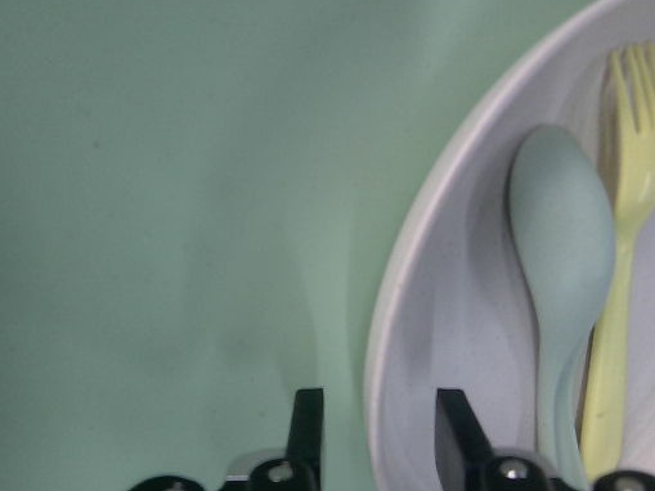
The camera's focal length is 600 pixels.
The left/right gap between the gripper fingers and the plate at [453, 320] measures 1.1 inches right.
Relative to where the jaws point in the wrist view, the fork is 3.0 inches up.
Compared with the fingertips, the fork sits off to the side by 3.4 inches right.
